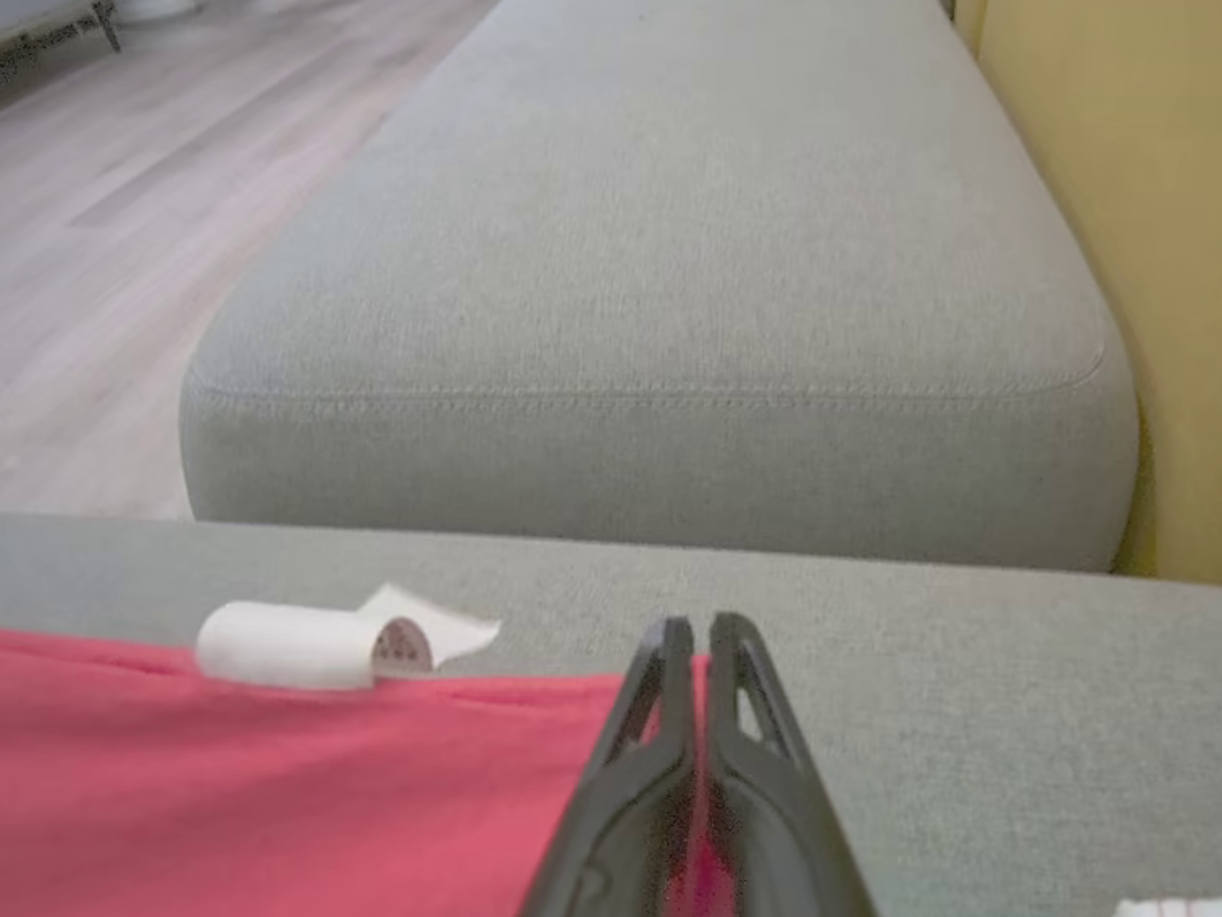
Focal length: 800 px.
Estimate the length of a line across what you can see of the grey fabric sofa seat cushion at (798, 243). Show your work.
Physical size: about 49.4 cm
Opposite edges: (301, 216), (1084, 260)
Apparent size = sqrt((1084 - 301)^2 + (260 - 216)^2) = 784 px
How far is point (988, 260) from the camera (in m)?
0.446
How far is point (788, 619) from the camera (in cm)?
25.8
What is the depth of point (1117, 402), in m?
0.410
